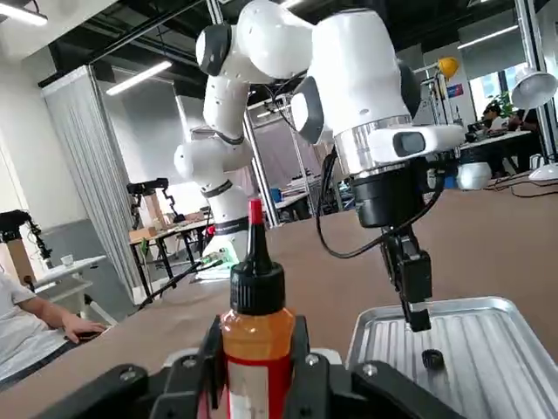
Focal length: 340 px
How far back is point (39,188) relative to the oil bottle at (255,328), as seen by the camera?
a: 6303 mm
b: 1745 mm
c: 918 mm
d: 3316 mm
d
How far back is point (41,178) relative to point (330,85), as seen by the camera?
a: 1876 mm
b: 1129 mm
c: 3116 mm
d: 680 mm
c
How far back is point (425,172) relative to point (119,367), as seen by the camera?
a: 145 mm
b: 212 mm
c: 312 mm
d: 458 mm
b
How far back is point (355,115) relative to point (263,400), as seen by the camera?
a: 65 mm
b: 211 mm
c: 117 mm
b
